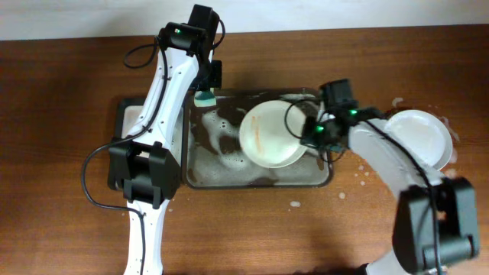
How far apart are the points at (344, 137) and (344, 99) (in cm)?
9.3
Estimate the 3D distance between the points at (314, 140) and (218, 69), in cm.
27.3
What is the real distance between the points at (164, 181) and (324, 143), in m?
0.387
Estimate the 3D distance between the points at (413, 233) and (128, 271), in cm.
50.2
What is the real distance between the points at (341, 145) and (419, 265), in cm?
39.1
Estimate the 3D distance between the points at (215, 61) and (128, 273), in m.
0.474
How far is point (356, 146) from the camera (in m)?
0.611
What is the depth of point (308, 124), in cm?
80.3
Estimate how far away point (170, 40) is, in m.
0.604
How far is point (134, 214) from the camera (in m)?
0.607
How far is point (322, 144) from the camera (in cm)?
79.5
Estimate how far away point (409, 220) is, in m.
0.451
